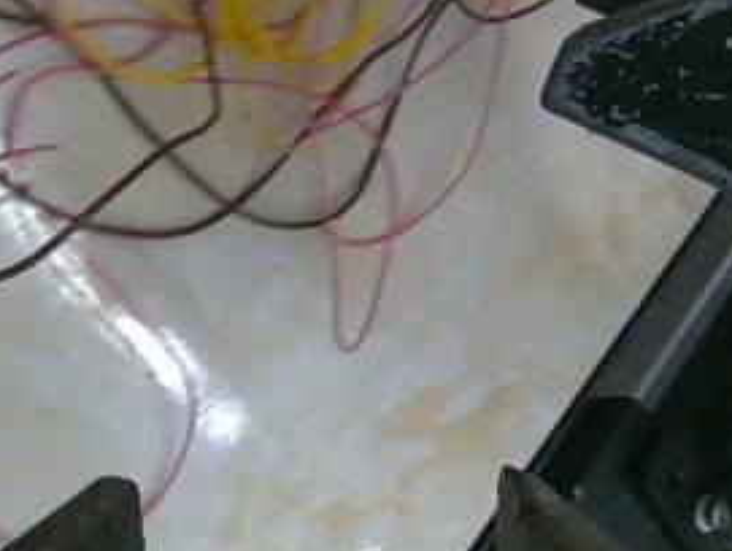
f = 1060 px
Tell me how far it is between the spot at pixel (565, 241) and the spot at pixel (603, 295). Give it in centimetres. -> Roughly 2.4 centimetres in a straight line.
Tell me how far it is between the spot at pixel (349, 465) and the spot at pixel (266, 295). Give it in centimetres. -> Roughly 5.3 centimetres in a straight line.
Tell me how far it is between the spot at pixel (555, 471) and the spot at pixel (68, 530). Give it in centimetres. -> Roughly 24.0 centimetres in a straight line.
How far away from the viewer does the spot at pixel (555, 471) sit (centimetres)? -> Estimated at 33.4 centimetres.
